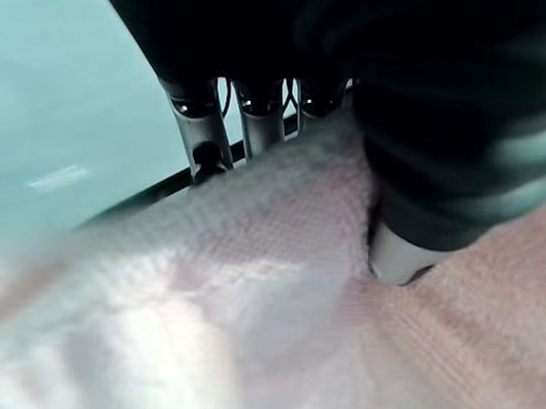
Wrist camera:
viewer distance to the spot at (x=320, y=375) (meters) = 0.13
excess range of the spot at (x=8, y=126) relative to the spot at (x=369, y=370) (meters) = 0.07
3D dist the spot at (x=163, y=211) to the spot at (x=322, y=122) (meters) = 0.08
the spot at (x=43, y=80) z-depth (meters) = 0.21
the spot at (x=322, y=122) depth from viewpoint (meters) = 0.13
